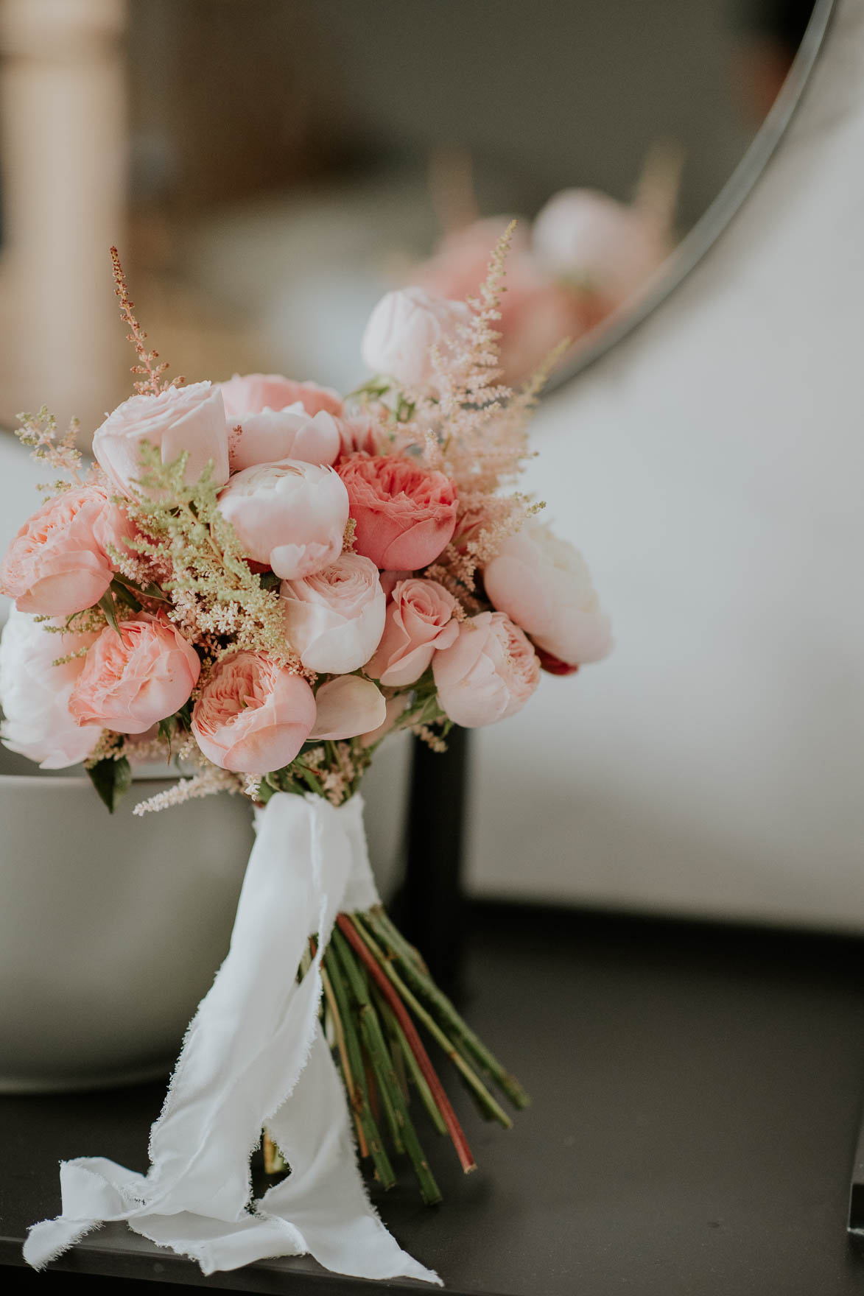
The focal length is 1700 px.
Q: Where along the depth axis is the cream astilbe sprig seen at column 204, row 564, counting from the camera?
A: 0.766 m
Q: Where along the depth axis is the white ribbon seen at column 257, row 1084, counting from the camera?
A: 0.847 m
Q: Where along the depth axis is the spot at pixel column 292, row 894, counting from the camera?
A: 0.865 m
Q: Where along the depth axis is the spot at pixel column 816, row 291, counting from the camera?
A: 1.130 m
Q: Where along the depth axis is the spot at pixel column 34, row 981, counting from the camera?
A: 0.894 m
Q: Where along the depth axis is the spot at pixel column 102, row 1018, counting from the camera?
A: 0.912 m
